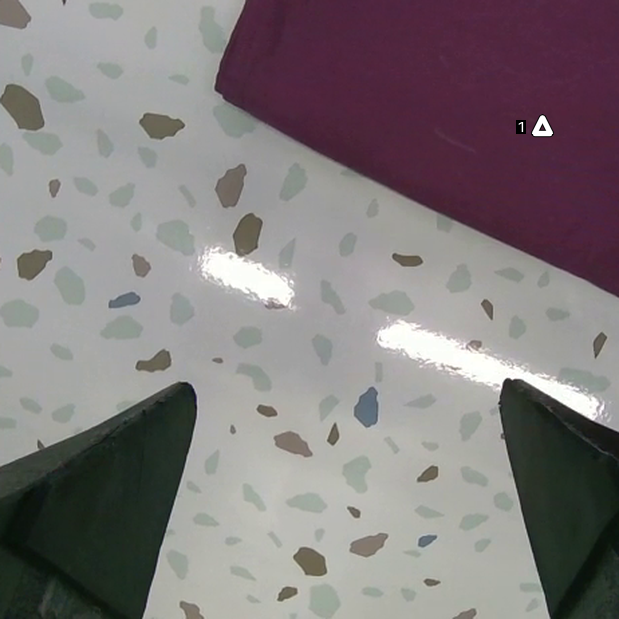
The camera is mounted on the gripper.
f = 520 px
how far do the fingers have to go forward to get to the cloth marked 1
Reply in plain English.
12.4 centimetres forward.
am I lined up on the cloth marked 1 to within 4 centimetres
No.
